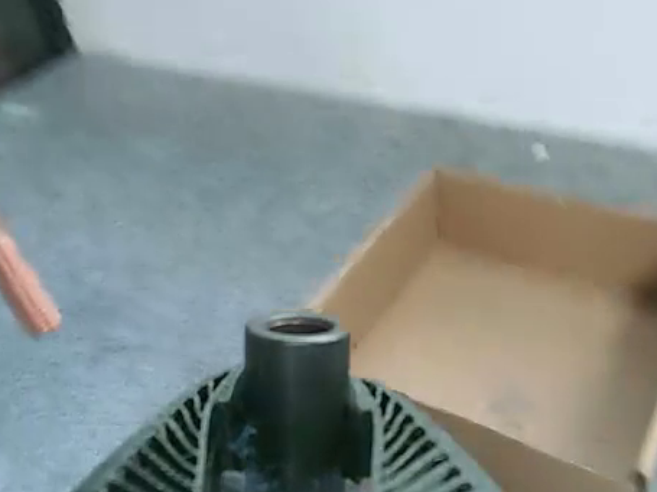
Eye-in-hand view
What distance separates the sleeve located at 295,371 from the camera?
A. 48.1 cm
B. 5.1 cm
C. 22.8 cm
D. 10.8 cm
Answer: D
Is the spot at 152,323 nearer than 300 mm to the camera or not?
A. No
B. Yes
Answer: A
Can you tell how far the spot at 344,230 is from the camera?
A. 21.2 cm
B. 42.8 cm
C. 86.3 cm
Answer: B
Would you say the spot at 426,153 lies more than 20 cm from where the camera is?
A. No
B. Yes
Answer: B
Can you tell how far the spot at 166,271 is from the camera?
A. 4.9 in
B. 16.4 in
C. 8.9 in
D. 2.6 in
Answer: B
